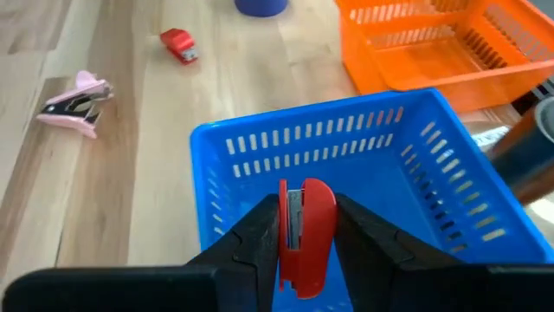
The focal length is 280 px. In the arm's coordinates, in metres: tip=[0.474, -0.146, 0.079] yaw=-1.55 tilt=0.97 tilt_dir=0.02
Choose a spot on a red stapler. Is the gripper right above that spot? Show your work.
Red stapler: at (305, 227)
Spot straight below the gripper: (309, 203)
Gap right in the picture ≈ -0.002 m
Gap up in the picture ≈ -0.014 m
Picture right, in the arm's axes = (cos(yaw), sin(yaw)) = (cos(-1.55), sin(-1.55)) = (0.021, -1.000)
Picture up, in the arm's axes = (-sin(yaw), cos(yaw)) = (1.000, 0.021)
Move = gap right × picture right + gap up × picture up = -0.002 × (0.021, -1.000) + (-0.014) × (1.000, 0.021) = (-0.014, 0.002) m
Target = tip + move = (0.474, -0.146) + (-0.014, 0.002) = (0.460, -0.144) m
Distance to move = √((-0.014)² + 0.002²) = 0.014 m
Lined up (within 0.02 m)? 0.014 < 0.02, so yes
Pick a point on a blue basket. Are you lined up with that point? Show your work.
Blue basket: at (363, 139)
Spot straight below the gripper: (309, 203)
Gap right in the picture ≈ 0.047 m
Gap up in the picture ≈ 0.074 m
Picture right, in the arm's axes = (cos(yaw), sin(yaw)) = (cos(-1.55), sin(-1.55)) = (0.021, -1.000)
Picture up, in the arm's axes = (-sin(yaw), cos(yaw)) = (1.000, 0.021)
Move = gap right × picture right + gap up × picture up = 0.047 × (0.021, -1.000) + 0.074 × (1.000, 0.021) = (0.075, -0.045) m
Target = tip + move = (0.474, -0.146) + (0.075, -0.045) = (0.549, -0.191) m
Distance to move = √(0.075² + (-0.045)²) = 0.087 m
Lined up (within 0.02 m)? 0.087 ≥ 0.02, so no
